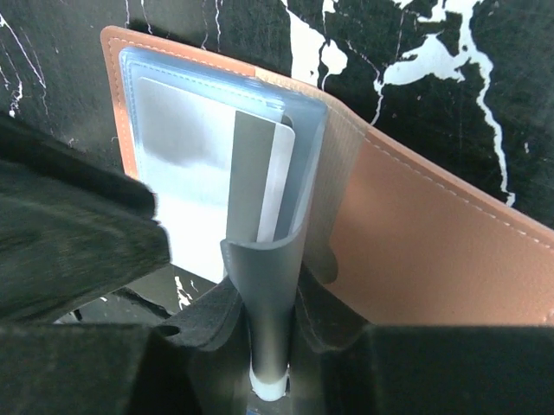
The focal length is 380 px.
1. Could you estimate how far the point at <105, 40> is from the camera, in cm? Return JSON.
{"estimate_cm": 13.6}
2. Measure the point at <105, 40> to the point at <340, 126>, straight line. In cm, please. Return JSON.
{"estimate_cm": 9.4}
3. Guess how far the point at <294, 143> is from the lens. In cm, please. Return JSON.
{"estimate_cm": 11.1}
